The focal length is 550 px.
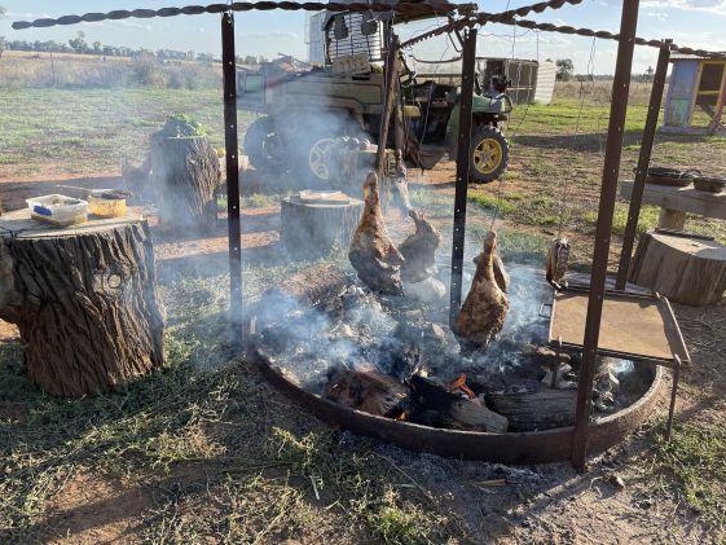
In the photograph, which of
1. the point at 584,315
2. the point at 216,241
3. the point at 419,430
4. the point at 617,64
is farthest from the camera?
the point at 216,241

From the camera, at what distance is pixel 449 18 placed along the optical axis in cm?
430

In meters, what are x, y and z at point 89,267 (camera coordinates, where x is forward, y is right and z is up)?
(3.41, -1.68, 0.03)

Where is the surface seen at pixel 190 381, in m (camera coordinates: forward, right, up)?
(3.86, -1.20, -0.76)

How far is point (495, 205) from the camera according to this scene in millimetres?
9651

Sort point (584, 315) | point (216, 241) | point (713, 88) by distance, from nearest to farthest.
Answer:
point (584, 315)
point (216, 241)
point (713, 88)

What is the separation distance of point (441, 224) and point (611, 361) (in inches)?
184

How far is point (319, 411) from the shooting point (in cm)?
345

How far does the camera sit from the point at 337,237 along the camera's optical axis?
6.97m

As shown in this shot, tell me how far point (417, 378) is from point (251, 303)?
2.10 meters

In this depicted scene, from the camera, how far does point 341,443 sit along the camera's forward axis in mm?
3268

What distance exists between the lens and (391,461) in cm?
312

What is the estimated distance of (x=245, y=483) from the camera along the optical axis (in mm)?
2971

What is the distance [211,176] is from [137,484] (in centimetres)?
567

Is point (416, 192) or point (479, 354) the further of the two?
point (416, 192)

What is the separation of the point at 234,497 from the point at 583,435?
6.32 feet

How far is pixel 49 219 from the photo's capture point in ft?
11.3

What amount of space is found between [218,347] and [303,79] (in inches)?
296

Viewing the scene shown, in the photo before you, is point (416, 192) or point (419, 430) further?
point (416, 192)

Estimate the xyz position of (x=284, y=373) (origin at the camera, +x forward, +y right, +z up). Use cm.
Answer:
(395, -56, -72)

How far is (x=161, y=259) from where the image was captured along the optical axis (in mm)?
6612

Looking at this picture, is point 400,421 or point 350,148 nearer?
point 400,421

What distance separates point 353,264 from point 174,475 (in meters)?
2.00
